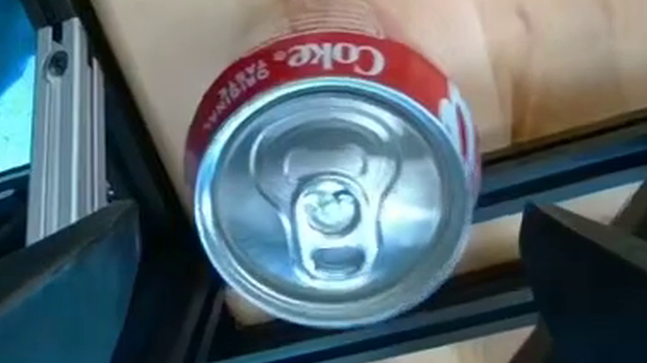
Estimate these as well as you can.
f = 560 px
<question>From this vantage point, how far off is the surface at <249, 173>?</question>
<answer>127 millimeters</answer>
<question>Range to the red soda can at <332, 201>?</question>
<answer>126 millimeters</answer>
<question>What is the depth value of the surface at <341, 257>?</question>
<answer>131 millimeters</answer>
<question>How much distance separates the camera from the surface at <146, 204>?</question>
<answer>235 millimeters</answer>
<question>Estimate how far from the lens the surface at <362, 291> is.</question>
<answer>134 millimeters</answer>
